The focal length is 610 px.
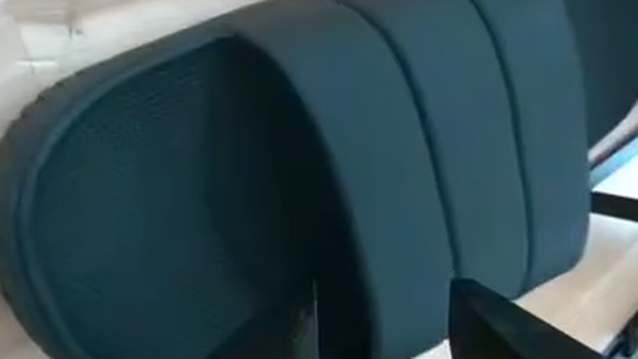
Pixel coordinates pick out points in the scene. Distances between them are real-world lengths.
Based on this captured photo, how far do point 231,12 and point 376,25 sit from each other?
0.146 ft

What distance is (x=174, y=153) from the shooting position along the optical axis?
129 mm

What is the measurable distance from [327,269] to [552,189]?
59 mm

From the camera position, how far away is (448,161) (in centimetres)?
13.1

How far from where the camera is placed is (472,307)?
0.299 ft

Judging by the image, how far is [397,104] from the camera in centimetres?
12.5

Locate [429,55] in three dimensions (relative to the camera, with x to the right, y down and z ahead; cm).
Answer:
(2.3, -2.5, 12.6)

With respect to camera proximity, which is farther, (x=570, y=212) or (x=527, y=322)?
(x=570, y=212)

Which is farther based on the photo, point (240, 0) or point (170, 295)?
point (240, 0)

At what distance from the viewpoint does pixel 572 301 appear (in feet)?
0.987

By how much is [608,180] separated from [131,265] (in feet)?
0.868

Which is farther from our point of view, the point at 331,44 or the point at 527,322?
the point at 331,44

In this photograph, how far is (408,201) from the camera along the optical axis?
0.421 feet

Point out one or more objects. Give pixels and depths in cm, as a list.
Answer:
- ribbed strap (476,131): 13.3 cm

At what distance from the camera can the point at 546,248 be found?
15.1 centimetres

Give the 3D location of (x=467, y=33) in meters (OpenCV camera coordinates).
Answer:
(0.032, -0.031, 0.130)

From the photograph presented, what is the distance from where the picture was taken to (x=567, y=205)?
5.95 inches
